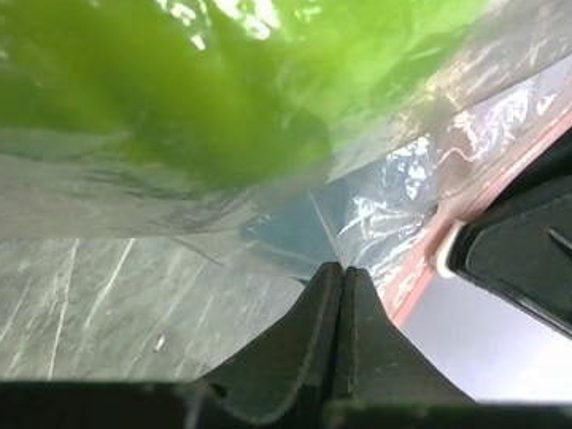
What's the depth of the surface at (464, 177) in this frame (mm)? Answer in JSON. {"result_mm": 154}
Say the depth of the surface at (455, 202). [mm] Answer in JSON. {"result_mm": 156}
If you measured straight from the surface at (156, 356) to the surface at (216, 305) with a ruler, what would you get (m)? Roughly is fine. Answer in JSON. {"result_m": 0.07}
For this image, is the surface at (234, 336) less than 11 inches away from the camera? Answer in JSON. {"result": false}
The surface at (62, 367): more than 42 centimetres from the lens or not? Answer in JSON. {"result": false}
